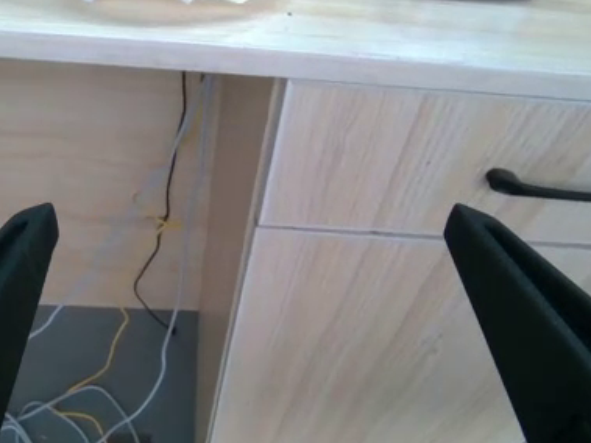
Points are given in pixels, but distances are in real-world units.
Distance of the point at column 100, row 328 relative to the point at column 488, row 442?
31.8 in.

distance from camera to the point at column 131, row 42?
12.3 in.

Find the depth of the point at column 279, row 184.
15.9 in.

From the camera, how far is the point at column 100, row 328?
44.1 in.

What distance separates the point at column 331, row 170 from the camera?
15.7 in.

Can you tell how far the point at column 488, row 442 is from the camera?
31.0 in.

